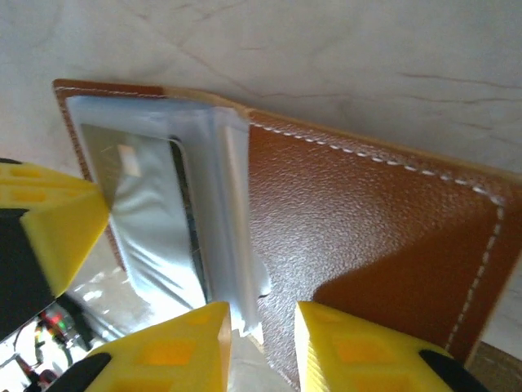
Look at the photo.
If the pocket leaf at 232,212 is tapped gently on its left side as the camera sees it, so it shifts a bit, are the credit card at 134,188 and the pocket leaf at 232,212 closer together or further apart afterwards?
Further apart
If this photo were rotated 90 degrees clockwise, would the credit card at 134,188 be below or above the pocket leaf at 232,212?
Above
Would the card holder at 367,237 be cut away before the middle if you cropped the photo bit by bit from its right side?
Yes
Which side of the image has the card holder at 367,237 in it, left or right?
Right
